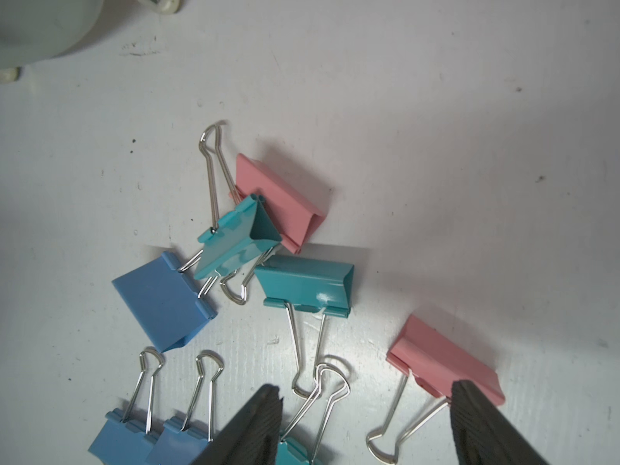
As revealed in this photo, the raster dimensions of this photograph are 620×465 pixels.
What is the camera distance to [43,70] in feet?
0.684

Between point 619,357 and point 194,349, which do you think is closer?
point 619,357

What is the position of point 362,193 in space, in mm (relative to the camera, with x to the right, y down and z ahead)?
(28, -19, 132)

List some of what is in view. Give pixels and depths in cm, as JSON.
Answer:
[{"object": "white counter", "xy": [522, 161], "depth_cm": 10.6}, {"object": "pink binder clip", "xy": [445, 362], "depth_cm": 11.1}]

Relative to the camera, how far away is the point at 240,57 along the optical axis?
0.154 meters

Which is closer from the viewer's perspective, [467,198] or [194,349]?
[467,198]

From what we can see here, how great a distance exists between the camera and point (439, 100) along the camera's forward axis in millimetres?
117

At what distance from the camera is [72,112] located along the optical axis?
0.203 m

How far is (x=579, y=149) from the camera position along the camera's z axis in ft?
0.322

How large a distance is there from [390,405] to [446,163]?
0.398 ft

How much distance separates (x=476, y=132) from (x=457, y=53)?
35mm

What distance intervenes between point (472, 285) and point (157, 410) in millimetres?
222

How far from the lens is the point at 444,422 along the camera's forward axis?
0.406ft

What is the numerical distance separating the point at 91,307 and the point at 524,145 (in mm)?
287

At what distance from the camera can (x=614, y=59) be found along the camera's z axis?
0.305ft

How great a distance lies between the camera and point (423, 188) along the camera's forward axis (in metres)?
0.122

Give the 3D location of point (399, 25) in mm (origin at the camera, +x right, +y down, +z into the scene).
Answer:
(43, -92, 122)
